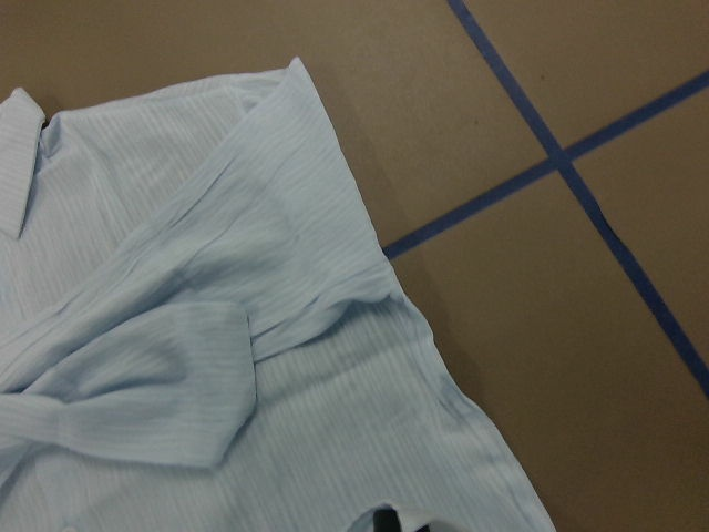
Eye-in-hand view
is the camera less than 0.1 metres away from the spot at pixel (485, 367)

no

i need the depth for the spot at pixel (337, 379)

The depth is 0.334 metres.

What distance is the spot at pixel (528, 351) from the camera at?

Around 0.320 metres.

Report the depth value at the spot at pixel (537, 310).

Close to 0.324 metres.

